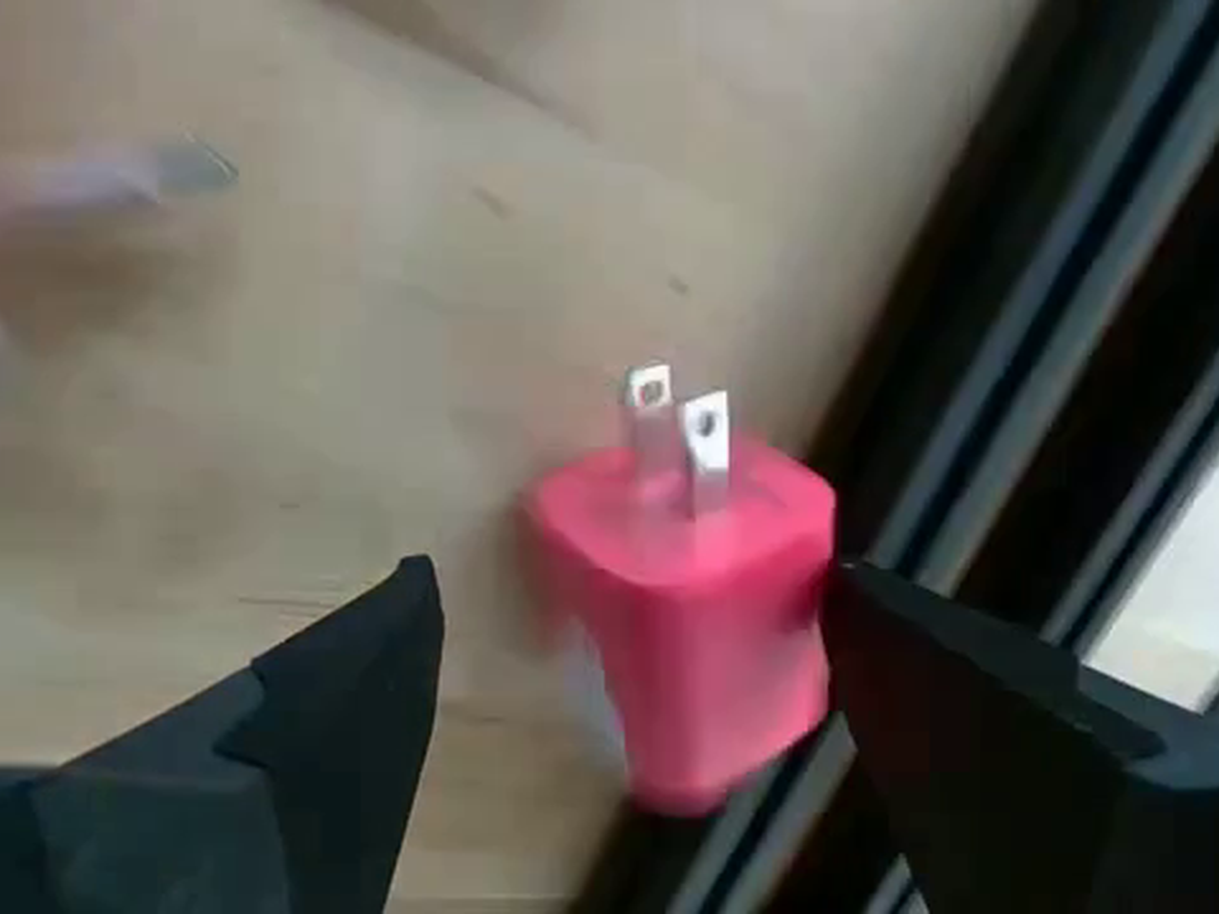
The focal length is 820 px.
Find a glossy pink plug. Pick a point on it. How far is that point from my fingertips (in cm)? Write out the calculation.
Where the fingertips would meet: at (645, 599), depth: about 10.9 cm
Glossy pink plug: at (697, 610), depth: about 9.8 cm
Forward = object depth - fingertip depth = 9.8 - 10.9 = -1.1 cm
Right of the fingertips: about 0.5 cm
Down from the fingertips: about 0.0 cm
Straight-line distance = sqrt(forward^2 + right^2 + down^2) = sqrt((-1.1)^2 + 0.5^2 + 0.0^2) = 1.2 cm
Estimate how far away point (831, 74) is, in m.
0.12
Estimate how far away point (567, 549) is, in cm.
10.9
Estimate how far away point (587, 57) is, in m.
0.10
